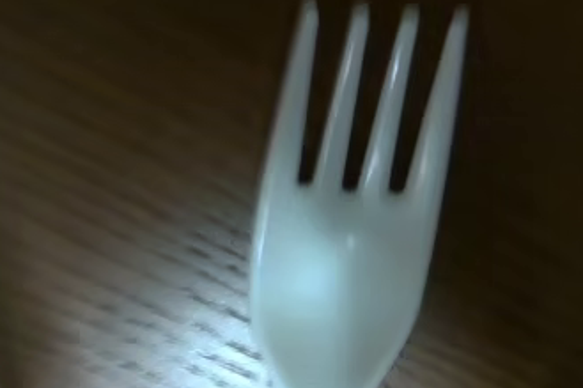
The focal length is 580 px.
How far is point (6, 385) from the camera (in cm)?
10.5
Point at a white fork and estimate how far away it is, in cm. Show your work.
Pixel: (348, 284)
Edges: (251, 277), (418, 306)
Size in the image = √((418 − 251)² + (306 − 277)²) = 169 px
Physical size ≈ 2.7 cm
Distance from the camera = focal length × physical size / size in the image = 580 × 2.7 / 169 = 9.3 cm
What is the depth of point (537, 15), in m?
0.07
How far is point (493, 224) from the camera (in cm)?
8.7
